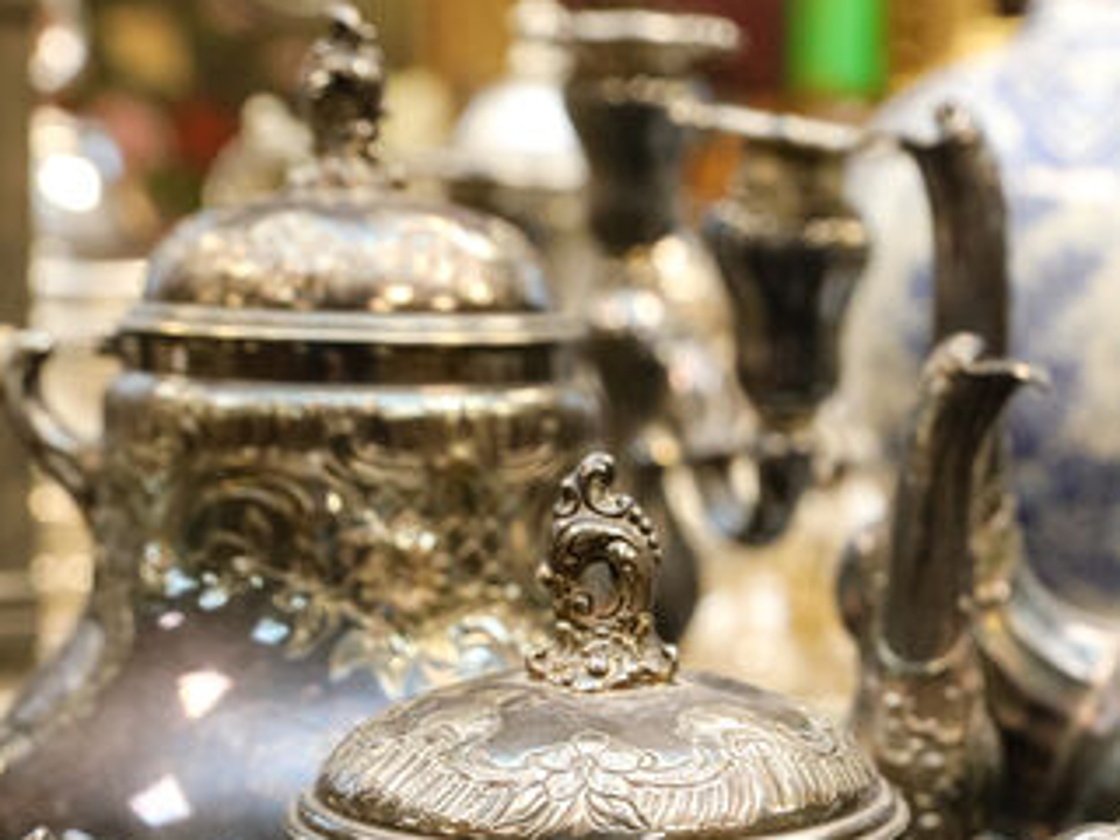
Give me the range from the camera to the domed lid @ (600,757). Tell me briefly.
It's roughly 56.2 cm from the lens.

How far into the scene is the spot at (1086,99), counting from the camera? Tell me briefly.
I'd estimate 94.0 cm.

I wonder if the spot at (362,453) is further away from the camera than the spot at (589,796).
yes

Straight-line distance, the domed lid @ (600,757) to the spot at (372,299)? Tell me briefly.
Close to 13.9 cm.

